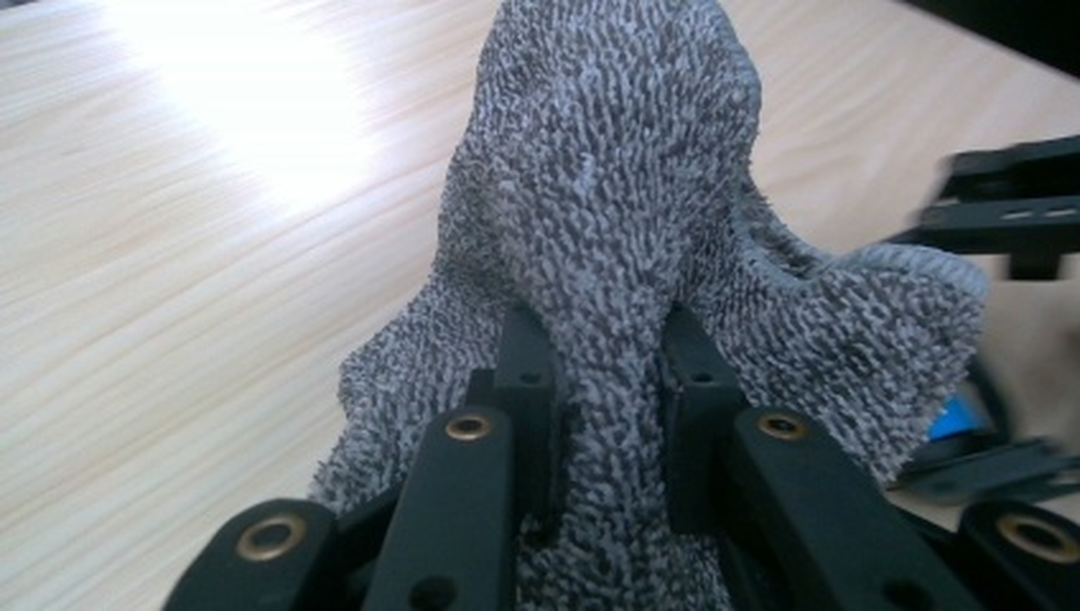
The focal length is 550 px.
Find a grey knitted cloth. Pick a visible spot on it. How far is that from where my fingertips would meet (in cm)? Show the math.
Where the fingertips would meet: at (587, 342), depth ≈ 11.4 cm
Grey knitted cloth: at (612, 164), depth ≈ 8.8 cm
Ahead = object depth - fingertip depth = 8.8 - 11.4 = -2.6 cm
Right of the fingertips ≈ 0.2 cm
Down from the fingertips ≈ -3.0 cm
Straight-line distance = √(ahead² + right² + down²) = √((-2.6)² + 0.2² + (-3.0)²) = 4.0 cm
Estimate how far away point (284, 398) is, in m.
0.180
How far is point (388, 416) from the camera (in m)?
0.094
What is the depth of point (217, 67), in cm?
27.4
